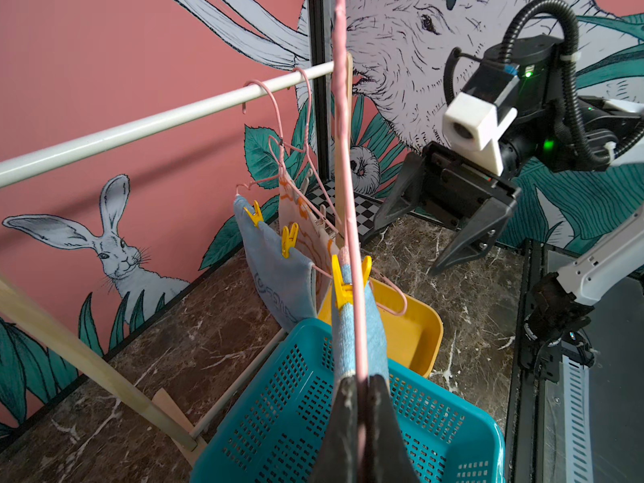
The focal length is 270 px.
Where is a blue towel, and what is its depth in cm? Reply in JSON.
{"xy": [284, 277], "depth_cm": 46.7}
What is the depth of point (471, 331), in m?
0.609
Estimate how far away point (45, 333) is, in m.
0.207
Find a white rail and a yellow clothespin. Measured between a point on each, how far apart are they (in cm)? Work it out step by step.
White rail: pixel (40, 162), depth ≈ 18.9 cm
Yellow clothespin: pixel (290, 235), depth ≈ 44.2 cm
Gap in the image plane ≈ 12.2 cm
Depth gap = 44.2 - 18.9 = 25.3 cm
Straight-line distance = sqrt(gap in the image plane^2 + depth gap^2) = sqrt(12.2^2 + 25.3^2) = 28.1 cm
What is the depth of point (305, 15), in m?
0.763
